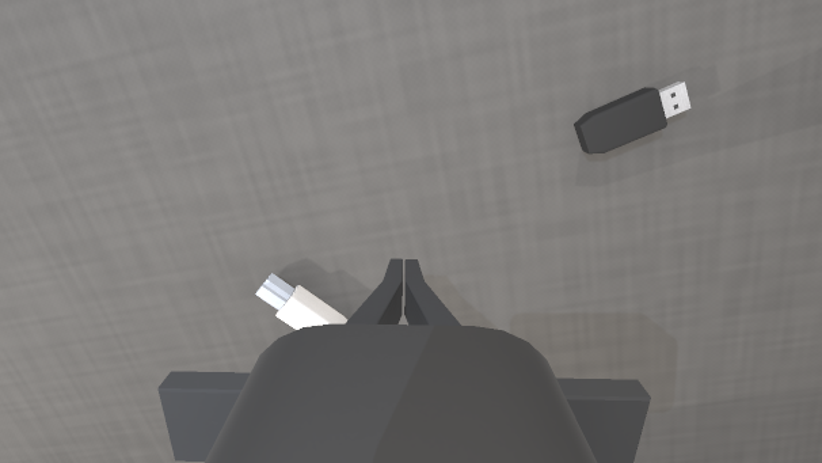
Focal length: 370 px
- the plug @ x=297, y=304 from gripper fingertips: 7.1 cm
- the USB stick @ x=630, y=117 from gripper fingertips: 11.7 cm
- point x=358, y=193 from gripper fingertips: 5.3 cm
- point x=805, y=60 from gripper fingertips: 19.4 cm
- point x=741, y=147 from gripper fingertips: 16.6 cm
